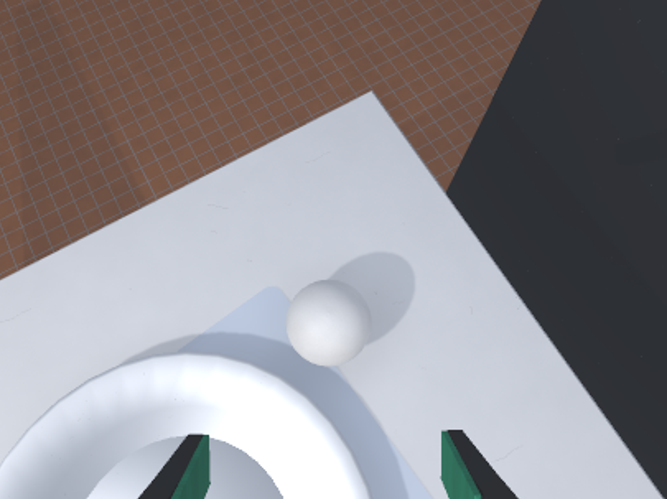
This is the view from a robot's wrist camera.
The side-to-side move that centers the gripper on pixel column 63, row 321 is twenty centimetres left.
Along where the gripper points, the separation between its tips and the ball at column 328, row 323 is eighteen centimetres.
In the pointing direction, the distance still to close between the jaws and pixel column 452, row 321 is twenty-four centimetres.
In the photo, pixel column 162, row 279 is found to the left of the gripper.
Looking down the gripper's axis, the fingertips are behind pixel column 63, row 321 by twenty-five centimetres.
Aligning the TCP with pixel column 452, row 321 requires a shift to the right.
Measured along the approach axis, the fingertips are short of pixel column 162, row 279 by twenty-six centimetres.
